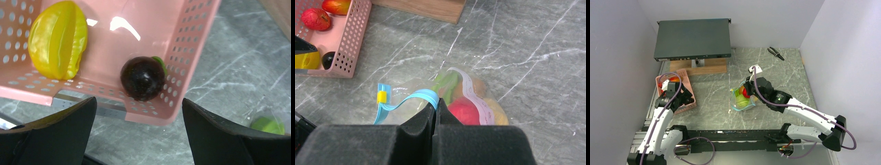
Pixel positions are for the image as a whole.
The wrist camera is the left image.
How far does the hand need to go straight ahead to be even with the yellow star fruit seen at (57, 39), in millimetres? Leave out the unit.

57

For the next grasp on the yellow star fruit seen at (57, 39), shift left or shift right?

left

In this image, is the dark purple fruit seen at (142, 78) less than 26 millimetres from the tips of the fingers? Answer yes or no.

No.

